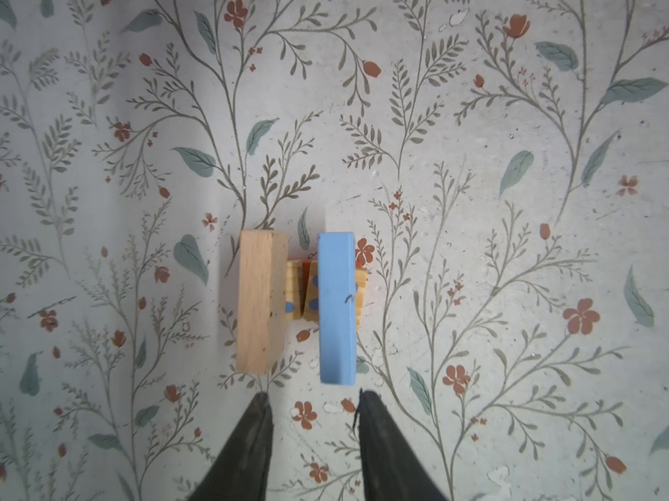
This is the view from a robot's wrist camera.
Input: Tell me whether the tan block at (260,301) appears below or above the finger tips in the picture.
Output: Above
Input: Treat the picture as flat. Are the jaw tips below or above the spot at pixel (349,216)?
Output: Below
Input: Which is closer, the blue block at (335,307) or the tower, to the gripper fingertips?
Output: The blue block
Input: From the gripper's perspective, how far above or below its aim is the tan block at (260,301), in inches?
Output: 0.5 in up
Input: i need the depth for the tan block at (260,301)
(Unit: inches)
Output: 4.8 in
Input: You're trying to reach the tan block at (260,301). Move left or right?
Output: Left
